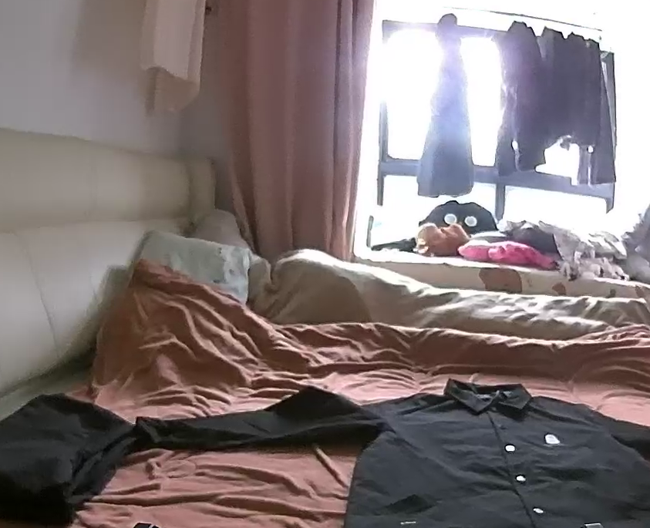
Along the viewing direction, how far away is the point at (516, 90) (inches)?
about 87.7 in

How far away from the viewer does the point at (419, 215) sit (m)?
about 2.719 m

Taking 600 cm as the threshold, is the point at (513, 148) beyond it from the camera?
no

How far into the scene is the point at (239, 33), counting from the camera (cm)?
about 199.9 cm

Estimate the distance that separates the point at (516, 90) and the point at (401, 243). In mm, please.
about 1039 mm

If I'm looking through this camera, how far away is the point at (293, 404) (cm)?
about 85.4 cm

